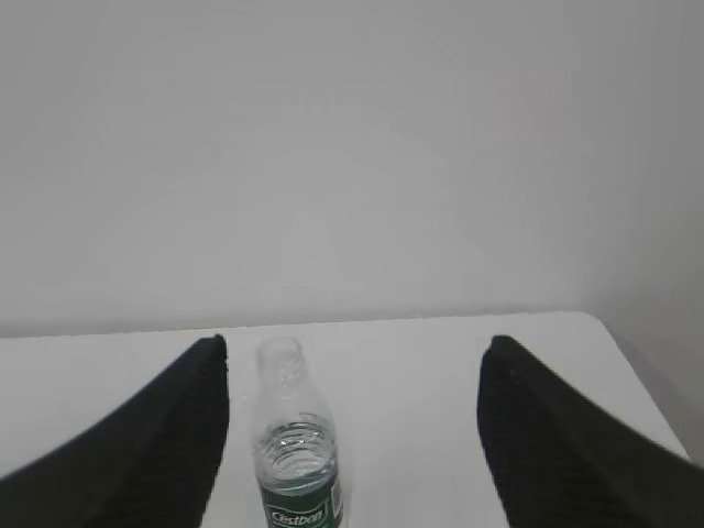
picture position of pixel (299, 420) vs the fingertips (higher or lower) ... Lower
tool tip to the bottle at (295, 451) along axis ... 6 in
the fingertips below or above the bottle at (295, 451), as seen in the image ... Above
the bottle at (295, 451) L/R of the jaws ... Left
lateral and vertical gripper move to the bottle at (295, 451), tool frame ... 1 in to the left, 8 in down
